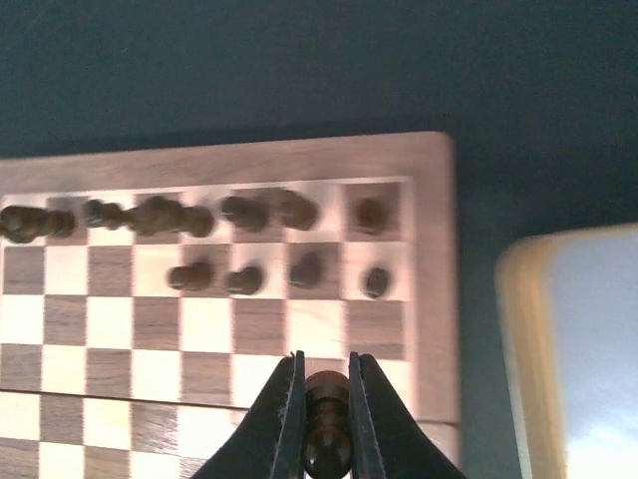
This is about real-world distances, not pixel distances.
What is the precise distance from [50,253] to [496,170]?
26.6cm

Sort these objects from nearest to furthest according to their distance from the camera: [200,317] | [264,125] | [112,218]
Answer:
1. [112,218]
2. [200,317]
3. [264,125]

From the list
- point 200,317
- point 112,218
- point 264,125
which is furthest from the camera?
point 264,125

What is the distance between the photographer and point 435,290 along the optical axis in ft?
0.627

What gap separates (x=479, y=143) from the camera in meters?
0.213

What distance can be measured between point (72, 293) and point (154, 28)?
17.9cm

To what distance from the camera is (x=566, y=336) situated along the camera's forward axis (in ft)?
0.650

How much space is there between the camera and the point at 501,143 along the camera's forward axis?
0.211 meters

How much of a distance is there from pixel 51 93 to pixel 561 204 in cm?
33.3

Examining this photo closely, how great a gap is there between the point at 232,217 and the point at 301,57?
0.120 meters

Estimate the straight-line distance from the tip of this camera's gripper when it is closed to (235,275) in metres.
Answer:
0.108

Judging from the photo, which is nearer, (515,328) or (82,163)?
(515,328)

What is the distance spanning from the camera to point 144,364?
0.220 m

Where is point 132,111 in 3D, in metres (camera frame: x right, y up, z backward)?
(-0.121, 0.086, -0.257)

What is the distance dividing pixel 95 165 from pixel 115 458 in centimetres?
17.1

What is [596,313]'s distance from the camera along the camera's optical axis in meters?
0.196

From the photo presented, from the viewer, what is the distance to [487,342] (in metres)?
0.208

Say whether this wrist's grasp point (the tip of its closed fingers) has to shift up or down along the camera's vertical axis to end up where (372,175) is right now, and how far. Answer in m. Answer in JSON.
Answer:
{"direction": "up", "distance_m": 0.067}

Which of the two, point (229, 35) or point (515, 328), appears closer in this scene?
point (515, 328)

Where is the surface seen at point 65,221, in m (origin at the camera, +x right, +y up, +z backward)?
(-0.147, 0.012, -0.228)

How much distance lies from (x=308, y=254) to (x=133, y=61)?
18.2 centimetres

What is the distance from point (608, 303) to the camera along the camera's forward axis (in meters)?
0.195

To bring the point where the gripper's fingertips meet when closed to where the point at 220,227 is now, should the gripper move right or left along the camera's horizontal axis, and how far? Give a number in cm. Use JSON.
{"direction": "left", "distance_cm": 5.4}

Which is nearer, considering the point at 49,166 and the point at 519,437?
the point at 519,437

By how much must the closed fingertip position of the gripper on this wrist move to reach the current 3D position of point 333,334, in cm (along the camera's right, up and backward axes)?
(0.7, -1.5, -10.4)

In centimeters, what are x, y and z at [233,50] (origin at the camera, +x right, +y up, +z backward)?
(-5.1, 12.0, -24.4)

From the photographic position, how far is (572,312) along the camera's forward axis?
0.650ft
